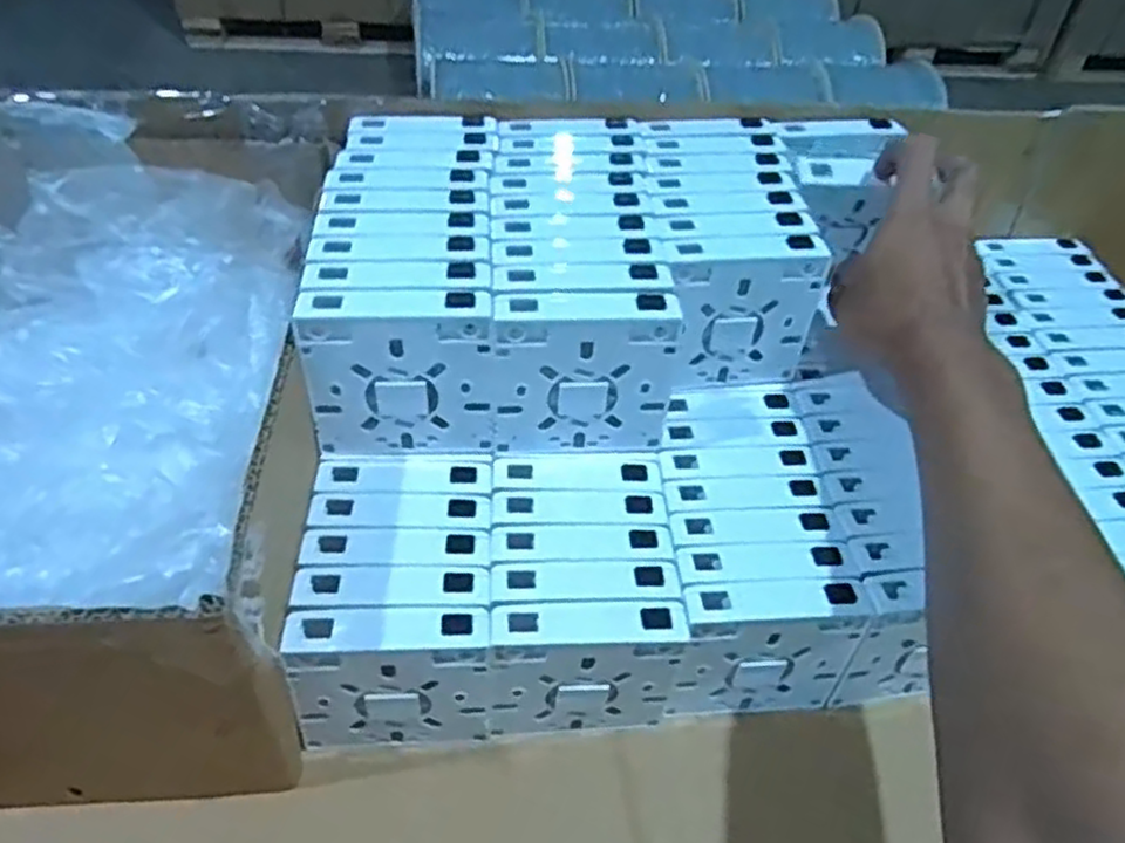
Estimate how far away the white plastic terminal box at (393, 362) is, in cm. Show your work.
Endpoints: (301, 366), (494, 366)
Physical span: about 9.2 cm
Span in pixels = 494 - 301 = 193 px
Focal length: about 830 px
Depth = focal length * physical span / span in pixels = 830 * 9.2 / 193 = 39.6 cm
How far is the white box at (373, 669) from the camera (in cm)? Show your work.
Endpoints: (288, 680), (490, 670)
Physical span: about 9.1 cm
Span in pixels = sqrt((490 - 288)^2 + (680 - 670)^2) = 202 px
Depth = focal length * physical span / span in pixels = 830 * 9.1 / 202 = 37.4 cm
